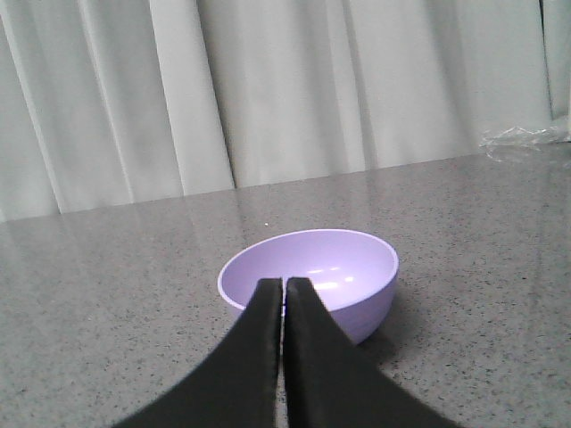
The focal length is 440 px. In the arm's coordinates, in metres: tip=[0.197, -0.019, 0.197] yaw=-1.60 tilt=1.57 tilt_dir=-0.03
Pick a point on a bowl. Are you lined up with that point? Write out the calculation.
Bowl: at (350, 265)
Where the gripper would land if lowered vertically: below the picture
Offset right in the picture ≈ 0.039 m
Offset up in the picture ≈ 0.224 m
Picture right, in the arm's axes = (cos(yaw), sin(yaw)) = (cos(-1.60), sin(-1.60)) = (-0.029, -1.000)
Picture up, in the arm's axes = (-sin(yaw), cos(yaw)) = (1.000, -0.029)
Move = offset right × picture right + offset up × picture up = 0.039 × (-0.029, -1.000) + 0.224 × (1.000, -0.029) = (0.223, -0.045) m
Target = tip + move = (0.197, -0.019) + (0.223, -0.045) = (0.420, -0.064) m
Length of the move = √(0.223² + (-0.045)²) = 0.227 m
Lined up (within 0.02 m)? 0.227 ≥ 0.02, so no
